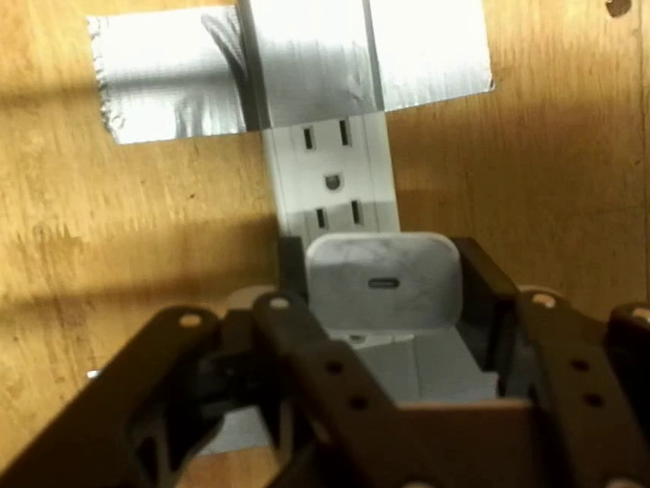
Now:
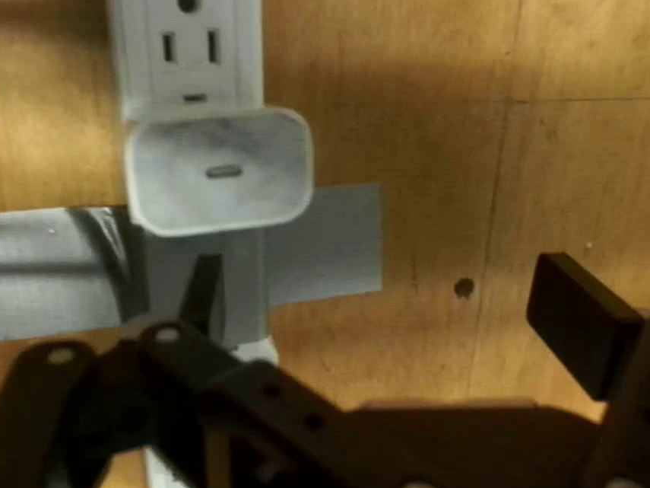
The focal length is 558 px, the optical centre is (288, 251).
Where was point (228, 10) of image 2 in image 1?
[366, 183]
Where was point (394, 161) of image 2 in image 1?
[534, 274]
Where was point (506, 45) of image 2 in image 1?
[634, 155]
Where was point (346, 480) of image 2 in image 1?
on the gripper
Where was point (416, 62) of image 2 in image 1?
[543, 184]
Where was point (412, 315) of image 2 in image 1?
hidden
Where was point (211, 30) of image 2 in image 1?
[354, 200]
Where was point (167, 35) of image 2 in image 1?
[319, 209]
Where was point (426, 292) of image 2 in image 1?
hidden
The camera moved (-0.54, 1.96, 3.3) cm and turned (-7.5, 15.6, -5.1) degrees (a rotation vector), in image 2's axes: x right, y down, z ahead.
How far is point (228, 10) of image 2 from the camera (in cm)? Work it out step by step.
Same point in image 1: (366, 183)
Lens distortion: small
Without the rotation = (366, 183) rotated by (7.5, -15.6, 5.1) degrees = (222, 108)
Disparity in y = 108 - 10 = 98 px
Pixels from centre = 108 - 251 = -143 px
Depth = (focal length * move down - pixels from centre * move ahead) / disparity = (558 * 1.96 - (-143) * 3.3) / 98 = (1093.68 - (-471.9)) / 98 = 1565.58 / 98 = 16.0 cm
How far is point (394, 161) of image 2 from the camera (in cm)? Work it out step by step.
Same point in image 1: (534, 274)
Lens distortion: small
Without the rotation = (534, 274) rotated by (7.5, -15.6, 5.1) degrees = (369, 215)
Disparity in y = 215 - 161 = 54 px
Pixels from centre = 215 - 251 = -36 px
Depth = (focal length * move down - pixels from centre * move ahead) / disparity = (558 * 1.96 - (-36) * 3.3) / 54 = (1093.68 - (-118.8)) / 54 = 1212.48 / 54 = 22.5 cm
